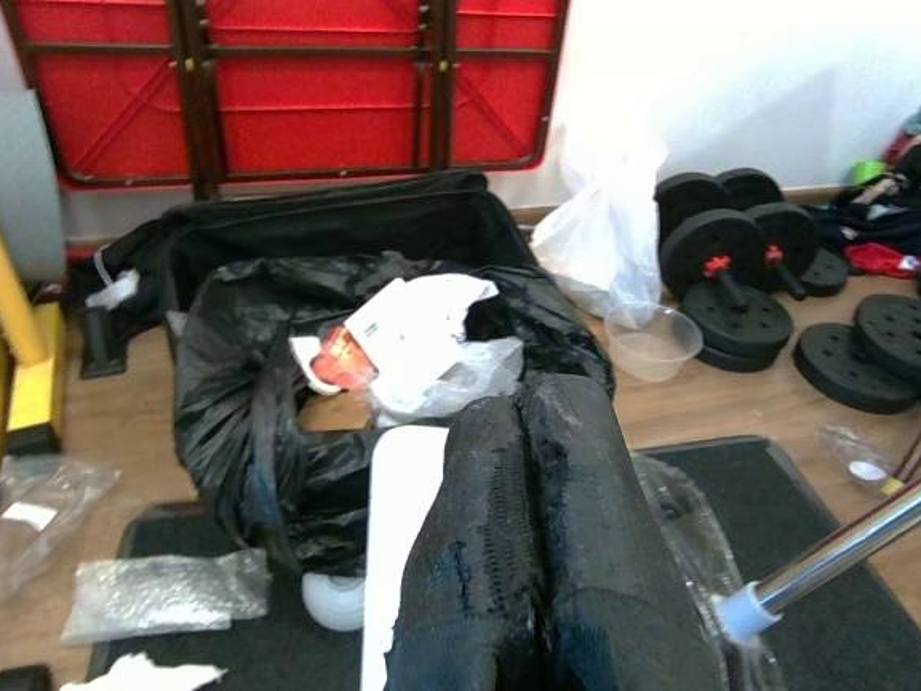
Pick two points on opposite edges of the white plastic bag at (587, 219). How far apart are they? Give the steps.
Real size ≈ 21.0 cm
Edges: (545, 218), (655, 223)
Size in the image = √((655 − 545)² + (223 − 218)²) = 110 px
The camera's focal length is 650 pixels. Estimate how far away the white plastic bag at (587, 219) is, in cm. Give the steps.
Distance from the camera = focal length × real size ÷ size in the image = 650 × 21.0 ÷ 110 = 124.1 cm
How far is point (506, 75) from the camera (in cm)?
119.1
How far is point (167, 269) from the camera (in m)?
0.803
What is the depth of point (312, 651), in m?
0.721
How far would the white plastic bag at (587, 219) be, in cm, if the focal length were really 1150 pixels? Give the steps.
Distance from the camera = focal length × real size ÷ size in the image = 1150 × 21.0 ÷ 110 = 219.5 cm
